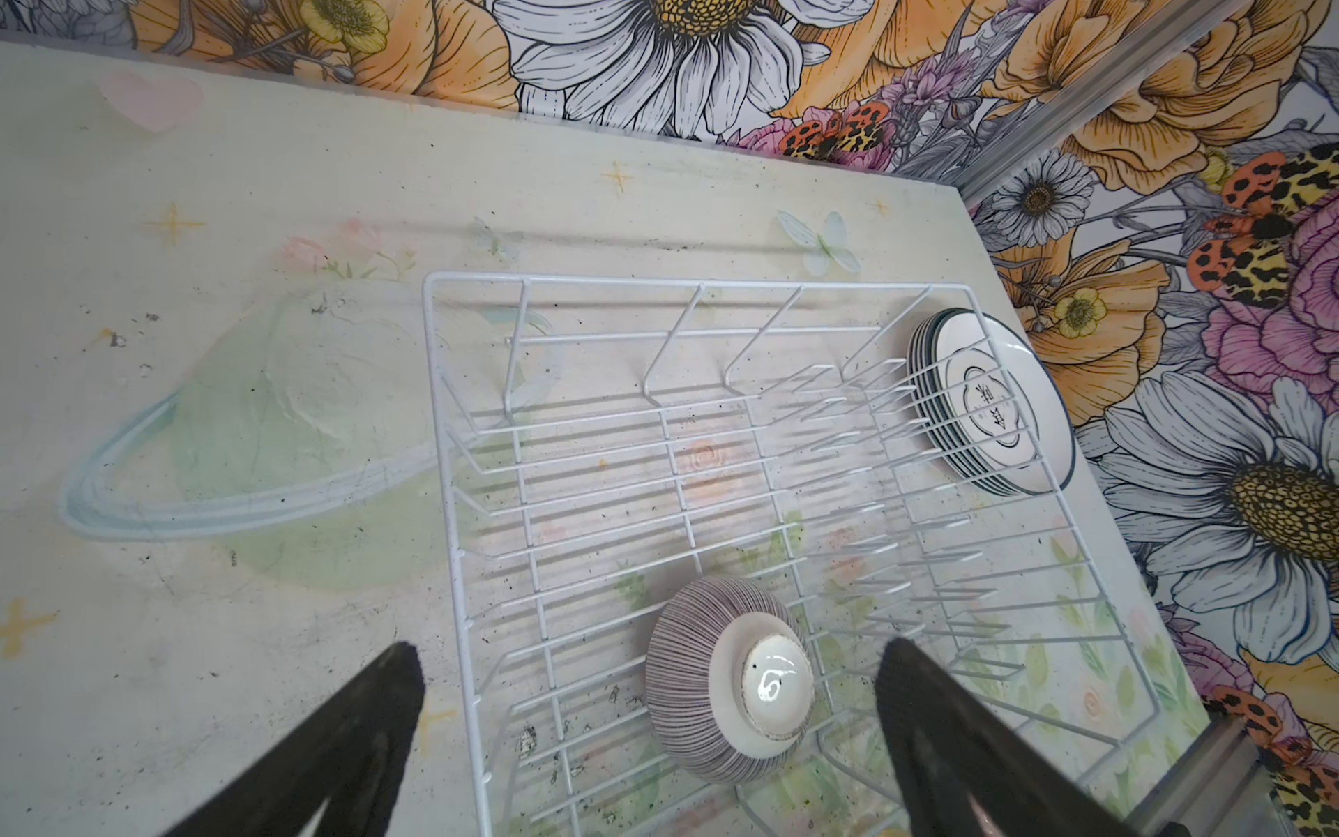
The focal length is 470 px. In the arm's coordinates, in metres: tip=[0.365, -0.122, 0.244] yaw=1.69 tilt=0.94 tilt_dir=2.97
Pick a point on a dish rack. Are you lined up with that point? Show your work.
Dish rack: at (681, 428)
Spot straight below the gripper: (511, 644)
Error right in the picture: about 0.120 m
Error up in the picture: about 0.148 m
Picture right, in the arm's axes = (cos(yaw), sin(yaw)) = (cos(1.69), sin(1.69)) = (-0.119, 0.993)
Picture up, in the arm's axes = (-sin(yaw), cos(yaw)) = (-0.993, -0.119)
Move = error right * picture right + error up * picture up = 0.120 * (-0.119, 0.993) + 0.148 * (-0.993, -0.119) = (-0.161, 0.102) m
New position = tip + move = (0.365, -0.122) + (-0.161, 0.102) = (0.204, -0.020) m
Length of the move = sqrt((-0.161)^2 + 0.102^2) = 0.191 m
Lined up (within 0.02 m)? 0.191 >= 0.02, so no
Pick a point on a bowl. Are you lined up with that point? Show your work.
Bowl: at (727, 660)
Spot straight below the gripper: (511, 644)
Error right in the picture: about 0.111 m
Error up in the picture: about -0.009 m
Picture right, in the arm's axes = (cos(yaw), sin(yaw)) = (cos(1.69), sin(1.69)) = (-0.119, 0.993)
Picture up, in the arm's axes = (-sin(yaw), cos(yaw)) = (-0.993, -0.119)
Move = error right * picture right + error up * picture up = 0.111 * (-0.119, 0.993) + (-0.009) * (-0.993, -0.119) = (-0.004, 0.111) m
New position = tip + move = (0.365, -0.122) + (-0.004, 0.111) = (0.361, -0.011) m
Length of the move = sqrt((-0.004)^2 + 0.111^2) = 0.111 m
Lined up (within 0.02 m)? 0.111 >= 0.02, so no
